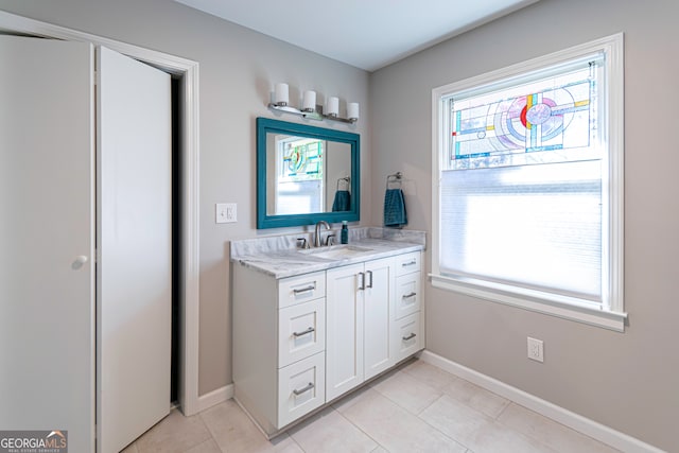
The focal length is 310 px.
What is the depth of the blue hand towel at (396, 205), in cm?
260.7
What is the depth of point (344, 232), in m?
2.541
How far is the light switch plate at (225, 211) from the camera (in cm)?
199.8
